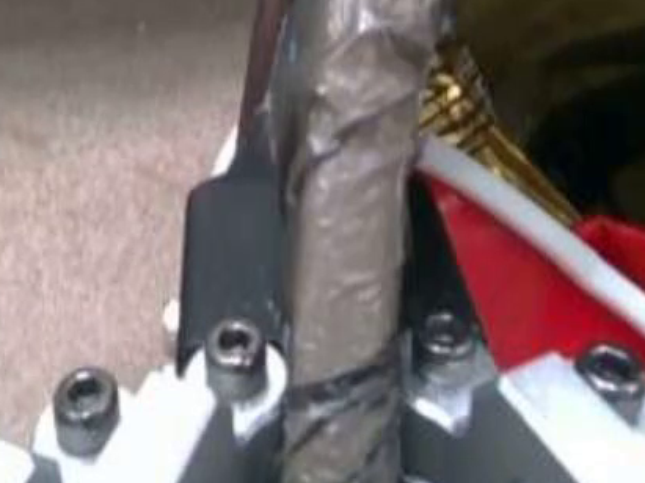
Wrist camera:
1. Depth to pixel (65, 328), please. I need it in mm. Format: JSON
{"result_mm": 463}
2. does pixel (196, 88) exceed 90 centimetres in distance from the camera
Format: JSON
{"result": false}
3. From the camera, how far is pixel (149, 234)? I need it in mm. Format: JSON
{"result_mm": 501}
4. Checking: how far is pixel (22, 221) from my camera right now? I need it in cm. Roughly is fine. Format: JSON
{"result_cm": 50}
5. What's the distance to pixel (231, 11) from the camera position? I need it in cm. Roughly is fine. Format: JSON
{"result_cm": 61}
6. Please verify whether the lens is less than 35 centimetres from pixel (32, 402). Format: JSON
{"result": false}
